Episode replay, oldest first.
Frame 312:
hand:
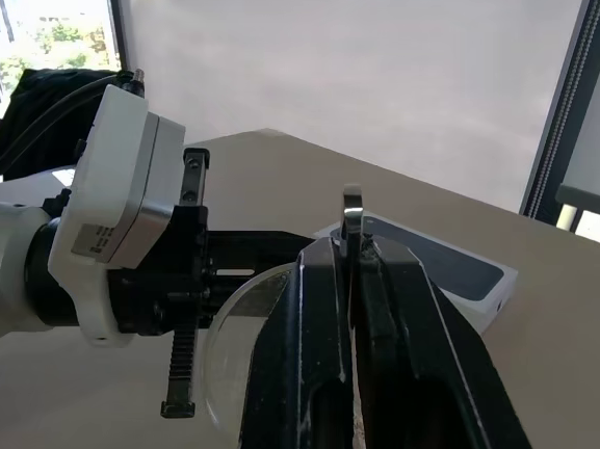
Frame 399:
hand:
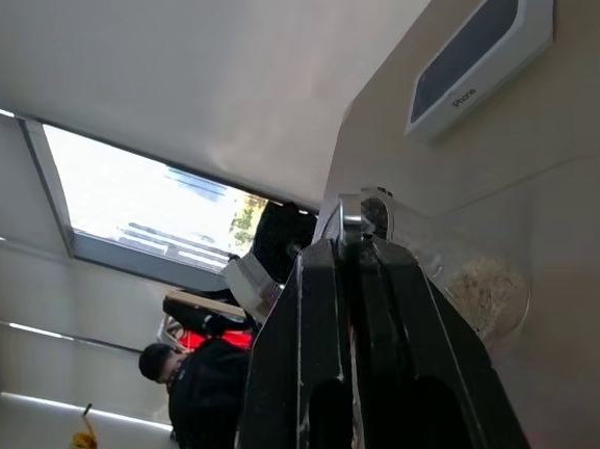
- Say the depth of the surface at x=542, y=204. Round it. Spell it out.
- Twenty-eight centimetres
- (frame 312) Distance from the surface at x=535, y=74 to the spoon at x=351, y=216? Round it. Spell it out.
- Seventy-four centimetres
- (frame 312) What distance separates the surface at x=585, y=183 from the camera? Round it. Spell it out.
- Sixty-seven centimetres
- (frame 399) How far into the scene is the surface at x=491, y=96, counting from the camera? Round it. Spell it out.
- Thirty-nine centimetres
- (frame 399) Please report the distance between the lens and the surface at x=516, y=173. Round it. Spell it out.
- Thirty-two centimetres
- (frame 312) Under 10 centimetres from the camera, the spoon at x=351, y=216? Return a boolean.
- True
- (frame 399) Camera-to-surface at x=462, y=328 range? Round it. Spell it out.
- Six centimetres
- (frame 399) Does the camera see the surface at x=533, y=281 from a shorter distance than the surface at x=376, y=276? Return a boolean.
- False
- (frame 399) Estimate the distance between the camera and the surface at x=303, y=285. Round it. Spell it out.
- Seven centimetres
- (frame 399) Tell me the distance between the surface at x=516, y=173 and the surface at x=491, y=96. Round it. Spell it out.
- Eleven centimetres
